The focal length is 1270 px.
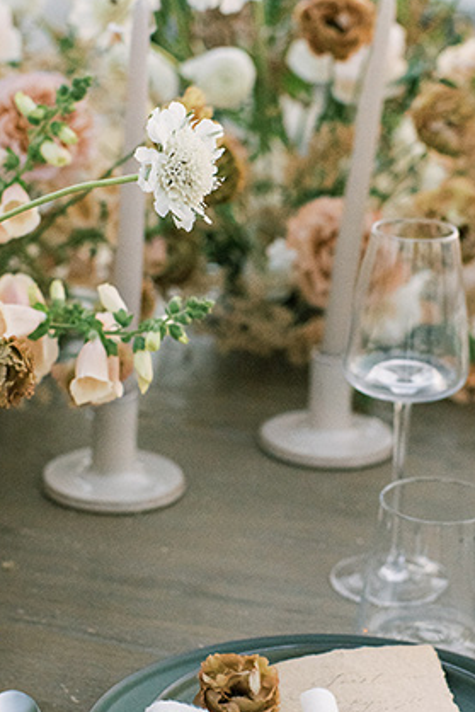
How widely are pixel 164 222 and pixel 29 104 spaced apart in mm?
509

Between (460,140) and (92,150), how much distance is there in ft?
1.20

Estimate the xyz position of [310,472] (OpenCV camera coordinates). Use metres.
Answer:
(0.07, 0.11, 1.18)

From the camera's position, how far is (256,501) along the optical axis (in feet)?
3.67

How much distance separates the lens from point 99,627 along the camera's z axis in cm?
90

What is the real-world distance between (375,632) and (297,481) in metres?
0.32

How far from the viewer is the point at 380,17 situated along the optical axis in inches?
45.4

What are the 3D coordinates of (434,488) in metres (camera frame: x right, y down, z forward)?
(0.13, 0.09, 0.85)

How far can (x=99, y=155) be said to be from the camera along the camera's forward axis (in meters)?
1.30

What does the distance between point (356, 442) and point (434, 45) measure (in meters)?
0.49

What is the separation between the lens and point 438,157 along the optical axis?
133 cm

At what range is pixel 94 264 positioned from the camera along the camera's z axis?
130cm

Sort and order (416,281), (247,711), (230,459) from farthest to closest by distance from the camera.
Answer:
1. (230,459)
2. (416,281)
3. (247,711)

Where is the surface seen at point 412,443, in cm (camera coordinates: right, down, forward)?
(17, 9, 125)

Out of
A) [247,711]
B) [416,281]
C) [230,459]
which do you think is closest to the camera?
[247,711]

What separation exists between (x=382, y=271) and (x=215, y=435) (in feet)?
1.09

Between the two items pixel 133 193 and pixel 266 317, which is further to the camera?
pixel 266 317

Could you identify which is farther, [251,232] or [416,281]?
[251,232]

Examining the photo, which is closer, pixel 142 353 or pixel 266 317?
pixel 142 353

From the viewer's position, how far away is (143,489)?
1107 millimetres

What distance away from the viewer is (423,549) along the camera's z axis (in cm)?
79

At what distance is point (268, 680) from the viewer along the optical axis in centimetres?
73

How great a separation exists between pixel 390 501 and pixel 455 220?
0.49 metres
